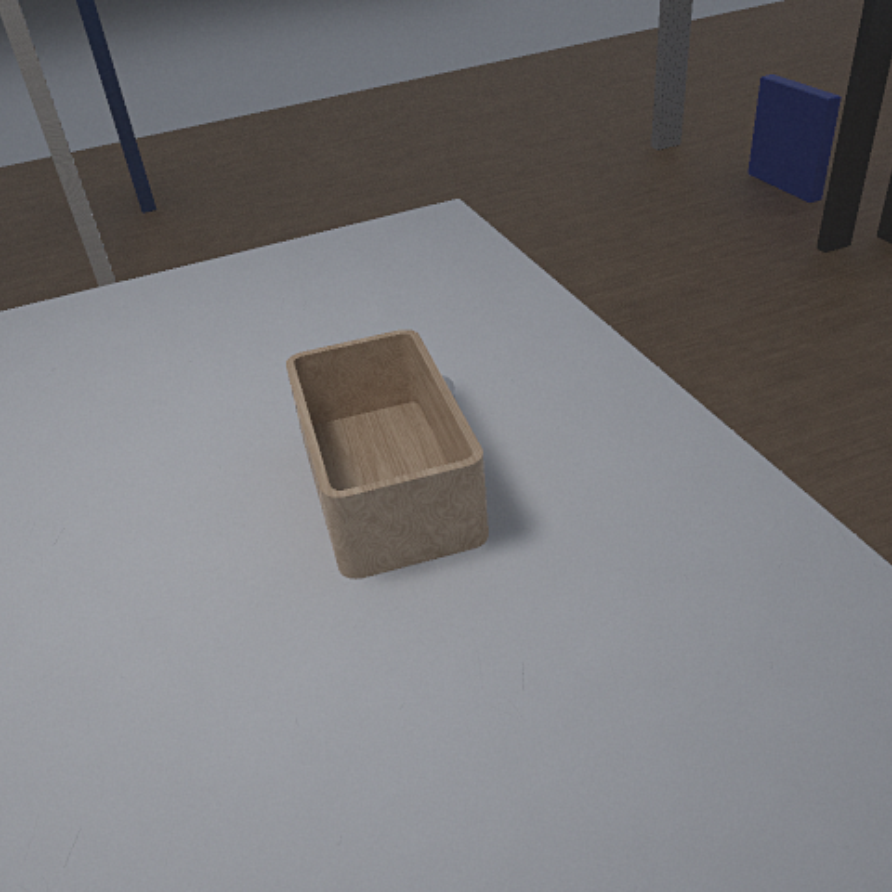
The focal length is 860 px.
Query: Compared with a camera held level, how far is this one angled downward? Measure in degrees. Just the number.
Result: 38
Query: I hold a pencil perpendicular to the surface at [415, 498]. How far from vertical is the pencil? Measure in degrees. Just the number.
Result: 90
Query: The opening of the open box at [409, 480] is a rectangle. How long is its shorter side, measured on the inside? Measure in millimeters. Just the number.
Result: 101
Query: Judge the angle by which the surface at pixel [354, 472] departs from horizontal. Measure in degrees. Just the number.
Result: 0
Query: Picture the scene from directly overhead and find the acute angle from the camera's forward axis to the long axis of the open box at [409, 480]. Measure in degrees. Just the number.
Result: 13
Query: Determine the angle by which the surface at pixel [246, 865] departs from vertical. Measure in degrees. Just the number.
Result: 90
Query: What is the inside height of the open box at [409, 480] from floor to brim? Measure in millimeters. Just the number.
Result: 72
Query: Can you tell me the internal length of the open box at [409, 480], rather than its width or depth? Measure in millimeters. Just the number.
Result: 184
